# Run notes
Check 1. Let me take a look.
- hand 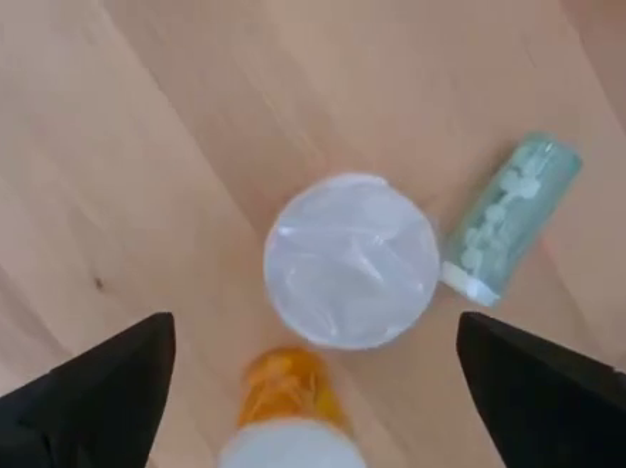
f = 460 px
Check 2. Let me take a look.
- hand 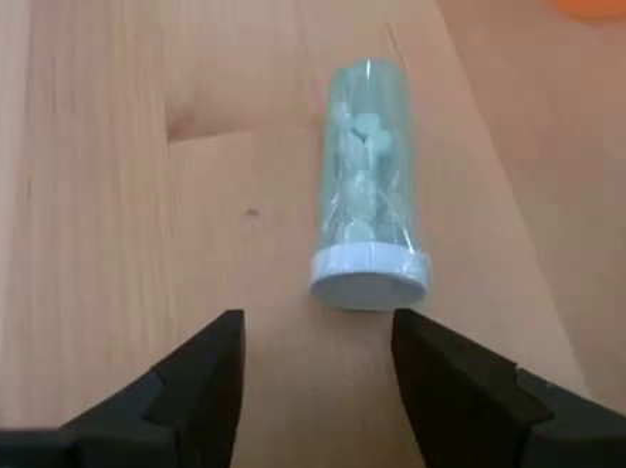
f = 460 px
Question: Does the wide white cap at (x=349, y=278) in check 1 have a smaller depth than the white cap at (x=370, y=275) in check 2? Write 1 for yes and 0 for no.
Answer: 0

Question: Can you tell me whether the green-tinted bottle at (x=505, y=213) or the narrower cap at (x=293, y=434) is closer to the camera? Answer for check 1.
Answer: the narrower cap

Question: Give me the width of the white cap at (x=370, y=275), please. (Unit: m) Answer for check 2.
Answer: approximately 0.024 meters

